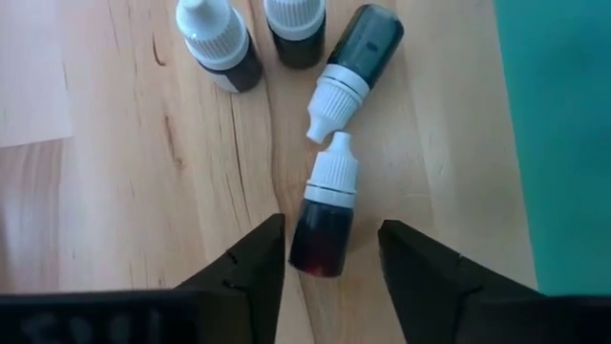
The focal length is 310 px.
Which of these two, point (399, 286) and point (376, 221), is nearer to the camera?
point (399, 286)

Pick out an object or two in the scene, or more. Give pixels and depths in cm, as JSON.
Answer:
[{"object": "green mat", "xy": [558, 134], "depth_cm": 11.4}]

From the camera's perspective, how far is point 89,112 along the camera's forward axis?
0.12m

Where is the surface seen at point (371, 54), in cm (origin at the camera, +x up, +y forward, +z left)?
(3.9, 10.0, -2.1)

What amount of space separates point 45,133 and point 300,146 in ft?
0.33

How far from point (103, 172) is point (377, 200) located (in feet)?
0.35

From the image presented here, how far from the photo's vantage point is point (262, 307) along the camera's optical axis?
0.223 ft

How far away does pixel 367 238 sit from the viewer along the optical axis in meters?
0.12

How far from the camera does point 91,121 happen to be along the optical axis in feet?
0.39

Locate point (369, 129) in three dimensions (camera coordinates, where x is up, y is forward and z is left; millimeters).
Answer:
(17, 117, -23)

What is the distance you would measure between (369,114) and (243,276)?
78mm

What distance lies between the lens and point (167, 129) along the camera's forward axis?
11.8 centimetres

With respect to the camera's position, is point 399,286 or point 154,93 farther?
point 154,93

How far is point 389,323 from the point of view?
0.12 metres

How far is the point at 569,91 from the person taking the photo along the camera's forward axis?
114 mm

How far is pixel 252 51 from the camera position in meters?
0.10

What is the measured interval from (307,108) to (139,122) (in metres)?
0.07

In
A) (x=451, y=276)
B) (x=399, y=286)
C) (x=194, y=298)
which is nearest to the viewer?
(x=194, y=298)
